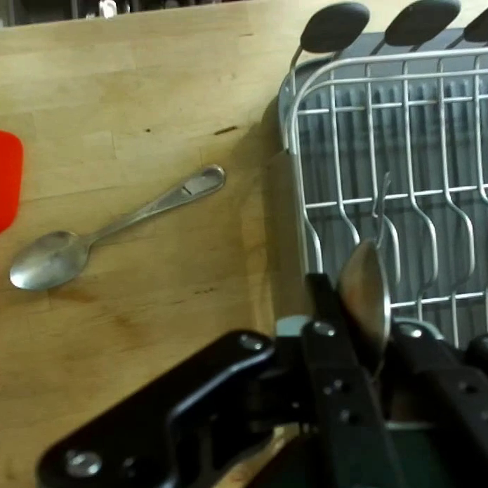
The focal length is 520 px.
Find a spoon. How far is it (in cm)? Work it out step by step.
Position in the image: (51, 262)
Endpoints: (9, 279), (223, 184)
Span in the image = sqrt((223 - 9)^2 + (279 - 184)^2) = 234 px
True span ≈ 18.9 cm
Distance from the camera = focal length * true span / span in the image = 520 * 18.9 / 234 = 42.0 cm
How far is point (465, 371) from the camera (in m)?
0.103
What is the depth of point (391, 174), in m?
0.421
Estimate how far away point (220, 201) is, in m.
0.450
